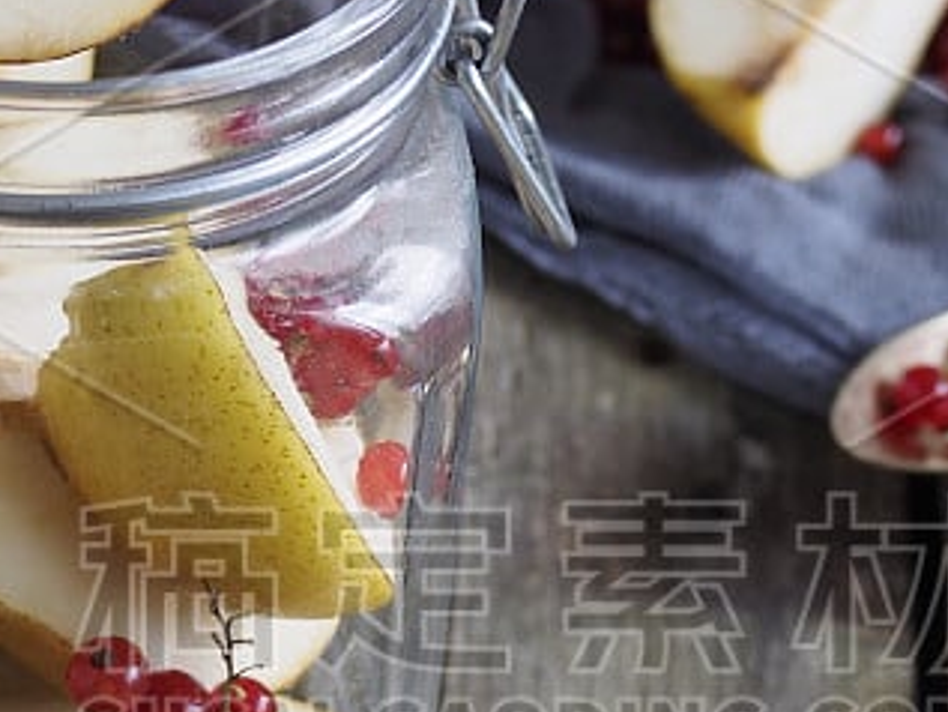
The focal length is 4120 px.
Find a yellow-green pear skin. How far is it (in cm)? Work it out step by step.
Position in the image: (207, 438)
Edges: (82, 285), (348, 611)
Size in the image = sqrt((348 - 82)^2 + (611 - 285)^2) = 421 px
Actual size: about 4.9 cm
Depth = focal length * actual size / size in the image = 4120 * 4.9 / 421 = 48.0 cm
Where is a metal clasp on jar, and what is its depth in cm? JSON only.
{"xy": [497, 31], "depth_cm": 50.1}
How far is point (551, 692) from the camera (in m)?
0.588
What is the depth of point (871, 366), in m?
0.619
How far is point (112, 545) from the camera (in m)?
0.493
